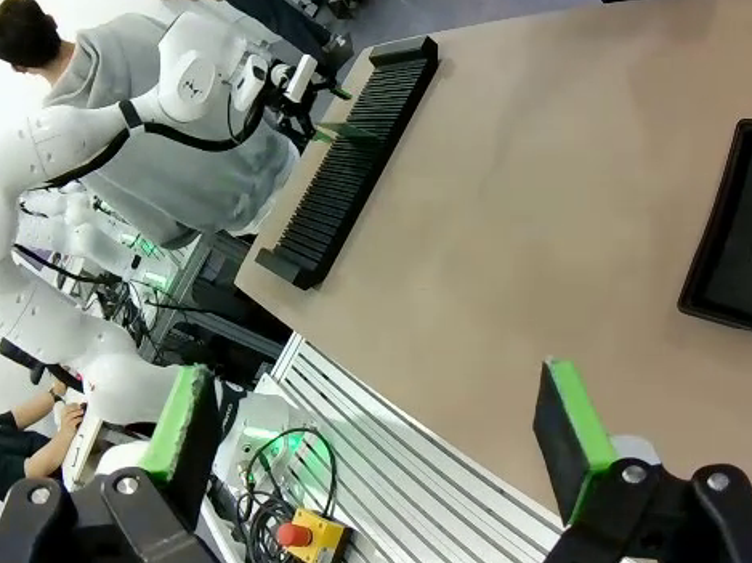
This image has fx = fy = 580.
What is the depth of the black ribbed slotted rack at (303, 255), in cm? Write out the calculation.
True size ≈ 47.9 cm
Edge pixels: (284, 277), (421, 38)
Apparent size = sqrt((421 - 284)^2 + (277 - 38)^2) = 275 px
Distance = focal length * true size / apparent size = 580 * 47.9 / 275 = 101.0 cm
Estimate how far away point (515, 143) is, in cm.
73.2
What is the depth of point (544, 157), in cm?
68.0
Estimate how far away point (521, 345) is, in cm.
57.5
